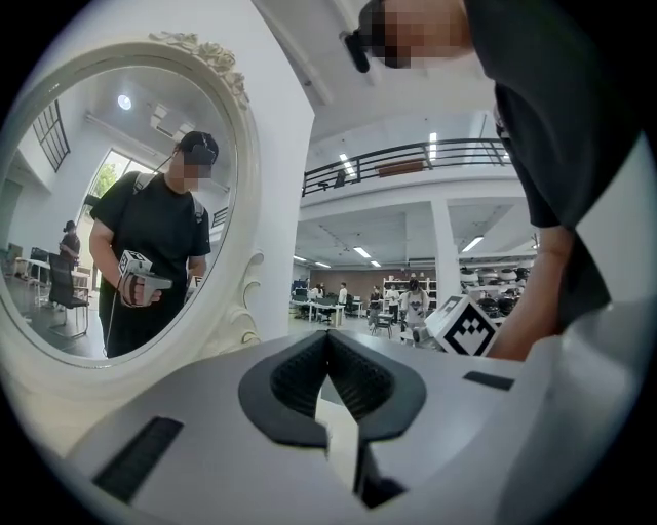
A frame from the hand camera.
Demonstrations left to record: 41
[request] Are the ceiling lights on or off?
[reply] The ceiling lights are on.
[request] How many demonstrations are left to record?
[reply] There are 41 demonstrations left to record.
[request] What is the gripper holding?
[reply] Nothing.
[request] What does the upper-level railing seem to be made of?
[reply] The railing seems to be made of dark metal.
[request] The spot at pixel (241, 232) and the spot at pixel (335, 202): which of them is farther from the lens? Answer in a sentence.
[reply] The spot at pixel (335, 202), it's more distant.
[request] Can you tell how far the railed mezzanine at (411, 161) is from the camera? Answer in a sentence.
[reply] It's roughly 247 centimetres from the lens.
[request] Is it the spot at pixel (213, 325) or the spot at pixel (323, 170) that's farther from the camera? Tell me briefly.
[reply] The spot at pixel (323, 170).
